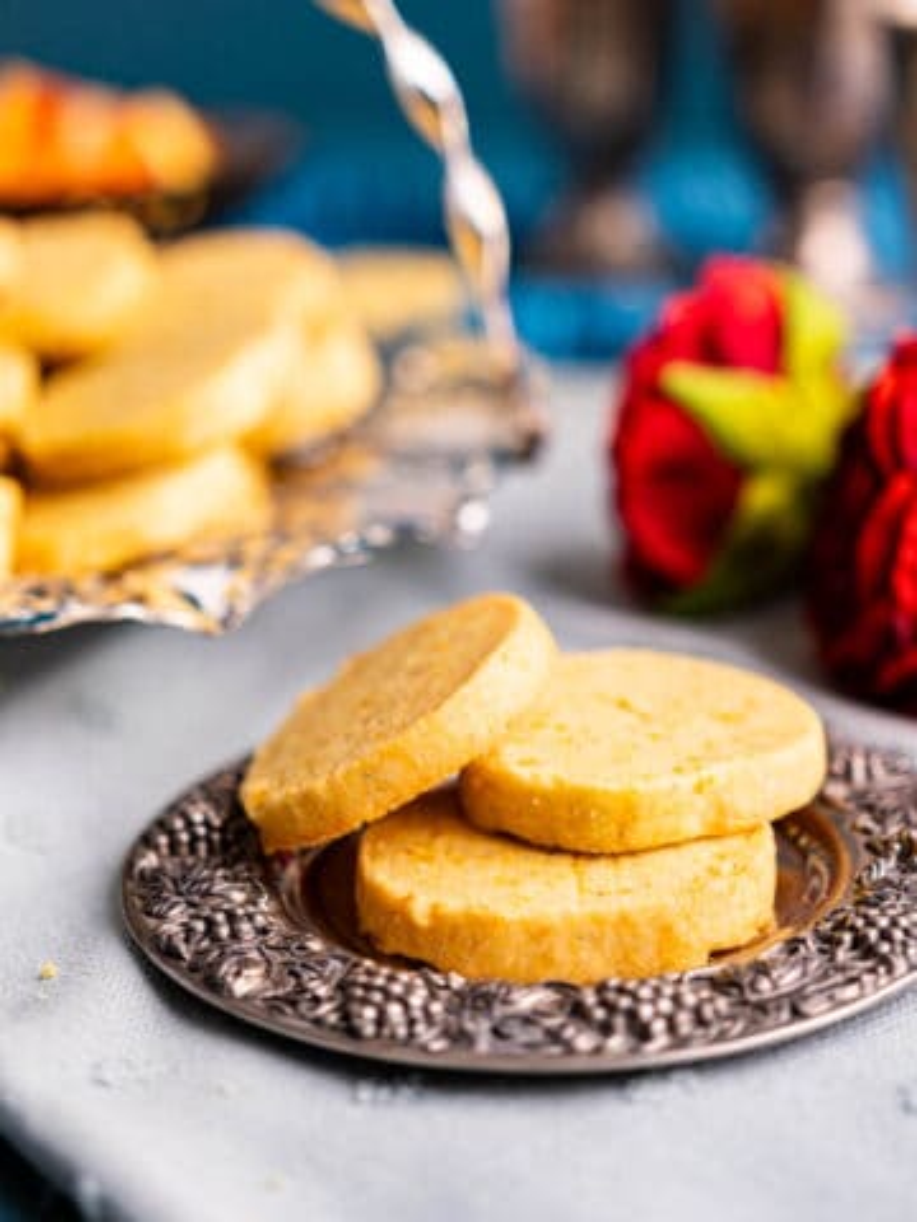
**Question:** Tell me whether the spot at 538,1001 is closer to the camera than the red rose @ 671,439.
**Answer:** yes

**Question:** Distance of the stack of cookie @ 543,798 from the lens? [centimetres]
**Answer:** roughly 35 cm

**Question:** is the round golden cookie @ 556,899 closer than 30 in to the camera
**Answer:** yes

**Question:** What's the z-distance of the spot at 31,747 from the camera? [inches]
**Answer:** roughly 17 in

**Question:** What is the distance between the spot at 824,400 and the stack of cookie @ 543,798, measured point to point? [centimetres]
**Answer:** roughly 14 cm

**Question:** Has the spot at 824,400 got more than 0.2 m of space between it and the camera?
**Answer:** yes

